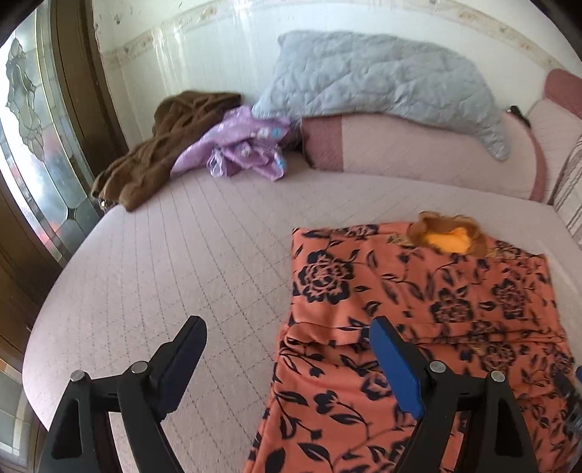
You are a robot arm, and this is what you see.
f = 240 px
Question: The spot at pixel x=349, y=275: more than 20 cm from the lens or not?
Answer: Yes

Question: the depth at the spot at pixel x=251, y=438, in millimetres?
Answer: 165 mm

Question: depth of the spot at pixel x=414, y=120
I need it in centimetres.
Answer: 42.6 cm

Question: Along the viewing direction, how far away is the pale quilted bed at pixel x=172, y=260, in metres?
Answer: 0.358 m

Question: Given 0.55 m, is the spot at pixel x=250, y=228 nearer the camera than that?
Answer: Yes

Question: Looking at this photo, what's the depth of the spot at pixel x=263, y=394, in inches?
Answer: 8.0 in

